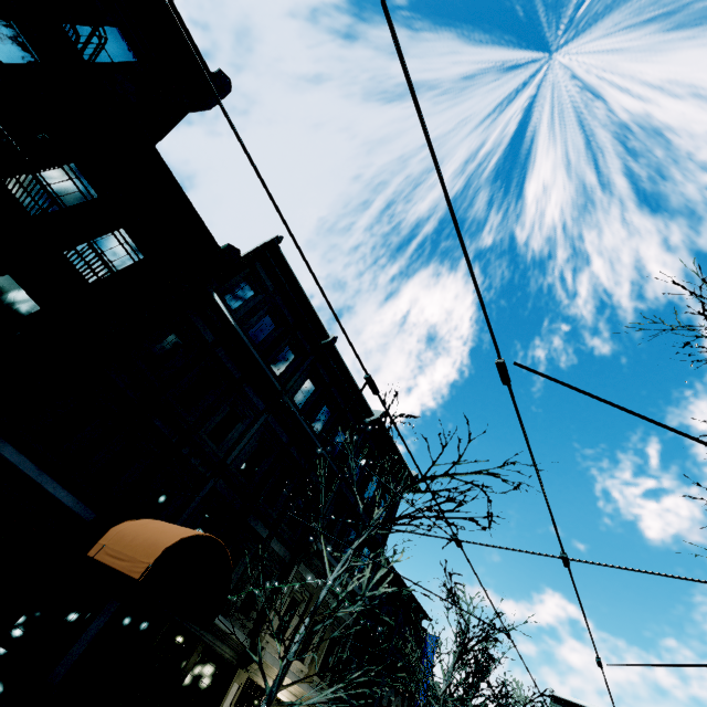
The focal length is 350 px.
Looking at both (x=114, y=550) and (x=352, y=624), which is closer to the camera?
(x=114, y=550)

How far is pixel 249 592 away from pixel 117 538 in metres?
6.66

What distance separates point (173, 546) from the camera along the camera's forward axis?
6566mm

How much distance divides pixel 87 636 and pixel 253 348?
29.8 ft

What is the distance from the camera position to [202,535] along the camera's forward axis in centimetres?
703

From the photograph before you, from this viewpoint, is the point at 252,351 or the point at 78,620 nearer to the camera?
the point at 78,620

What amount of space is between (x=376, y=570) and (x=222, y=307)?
14.4 meters

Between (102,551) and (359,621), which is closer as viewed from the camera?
(102,551)

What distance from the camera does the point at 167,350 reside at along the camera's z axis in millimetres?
11039

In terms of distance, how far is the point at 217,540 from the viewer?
7254 millimetres

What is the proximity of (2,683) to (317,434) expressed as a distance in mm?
10773

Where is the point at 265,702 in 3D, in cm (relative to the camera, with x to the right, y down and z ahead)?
(-201, 797, 809)

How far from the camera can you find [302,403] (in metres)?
15.5

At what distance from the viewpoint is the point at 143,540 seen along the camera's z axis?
22.7 feet

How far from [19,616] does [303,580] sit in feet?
28.0

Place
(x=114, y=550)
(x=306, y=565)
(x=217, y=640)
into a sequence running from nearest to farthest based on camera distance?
(x=114, y=550) → (x=217, y=640) → (x=306, y=565)

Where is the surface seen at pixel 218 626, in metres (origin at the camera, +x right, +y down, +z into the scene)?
(-4.11, 8.30, 10.73)

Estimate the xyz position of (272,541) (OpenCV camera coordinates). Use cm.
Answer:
(-301, 698, 1309)

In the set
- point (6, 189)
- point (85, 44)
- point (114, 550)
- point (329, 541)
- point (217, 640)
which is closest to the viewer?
point (85, 44)

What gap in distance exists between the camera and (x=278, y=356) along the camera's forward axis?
48.5 ft

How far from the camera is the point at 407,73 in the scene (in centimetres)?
200

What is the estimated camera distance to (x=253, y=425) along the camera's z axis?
42.8ft

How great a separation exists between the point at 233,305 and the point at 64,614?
379 inches
